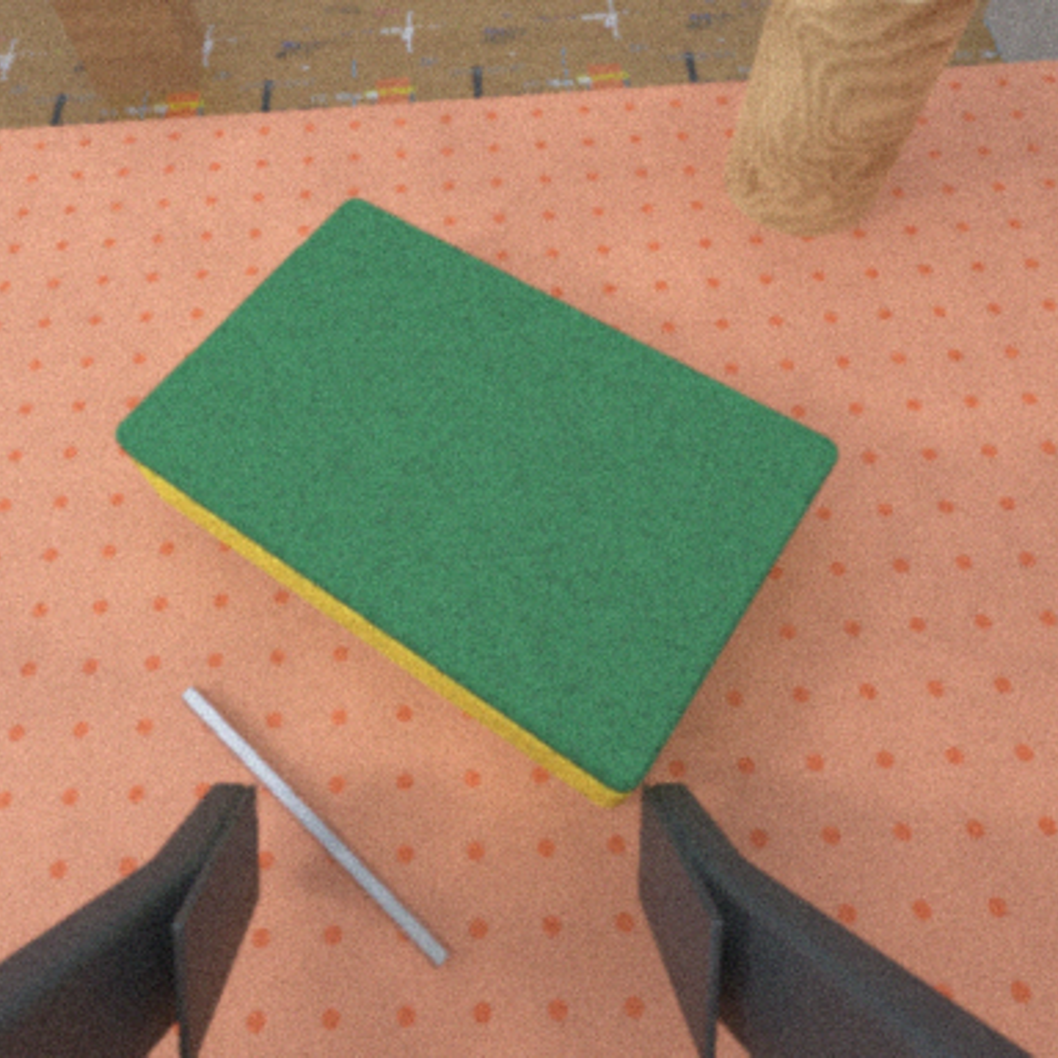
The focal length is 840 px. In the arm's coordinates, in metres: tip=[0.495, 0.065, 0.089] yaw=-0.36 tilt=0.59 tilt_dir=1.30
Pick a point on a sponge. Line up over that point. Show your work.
Sponge: pixel (483, 486)
Where the gripper would land: (454, 846)
Gap right in the image ≈ 0.007 m
Gap up in the image ≈ 0.056 m
Image right, in the arm's axes = (cos(yaw), sin(yaw)) = (cos(-0.36), sin(-0.36)) = (0.936, -0.352)
Image up, in the arm's axes = (-sin(yaw), cos(yaw)) = (0.352, 0.936)
Move = gap right · image right + gap up · image up = 0.007 · (0.936, -0.352) + 0.056 · (0.352, 0.936) = (0.026, 0.050) m
Target = tip + move = (0.495, 0.065) + (0.026, 0.050) = (0.521, 0.115) m
Distance to move = √(0.026² + 0.050²) = 0.056 m
Lined up before moving (within 0.02 m)? 0.056 ≥ 0.02, so no
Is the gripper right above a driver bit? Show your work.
Driver bit: pixel (318, 827)
Where the gripper would land: (454, 846)
Gap right in the image ≈ -0.024 m
Gap up in the image ≈ 0.003 m
Image right, in the arm's axes = (cos(yaw), sin(yaw)) = (cos(-0.36), sin(-0.36)) = (0.936, -0.352)
Image up, in the arm's axes = (-sin(yaw), cos(yaw)) = (0.352, 0.936)
Move = gap right · image right + gap up · image up = -0.024 · (0.936, -0.352) + 0.003 · (0.352, 0.936) = (-0.021, 0.011) m
Target = tip + move = (0.495, 0.065) + (-0.021, 0.011) = (0.474, 0.076) m
Distance to move = √((-0.021)² + 0.011²) = 0.024 m
Lined up (within 0.02 m)? 0.024 ≥ 0.02, so no
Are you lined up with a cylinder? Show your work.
Cylinder: pixel (836, 106)
Where the gripper would land: (454, 846)
Gap right in the image ≈ 0.079 m
Gap up in the image ≈ 0.136 m
Image right, in the arm's axes = (cos(yaw), sin(yaw)) = (cos(-0.36), sin(-0.36)) = (0.936, -0.352)
Image up, in the arm's axes = (-sin(yaw), cos(yaw)) = (0.352, 0.936)
Move = gap right · image right + gap up · image up = 0.079 · (0.936, -0.352) + 0.136 · (0.352, 0.936) = (0.122, 0.099) m
Target = tip + move = (0.495, 0.065) + (0.122, 0.099) = (0.617, 0.164) m
Distance to move = √(0.122² + 0.099²) = 0.157 m
Lined up (within 0.02 m)? 0.157 ≥ 0.02, so no
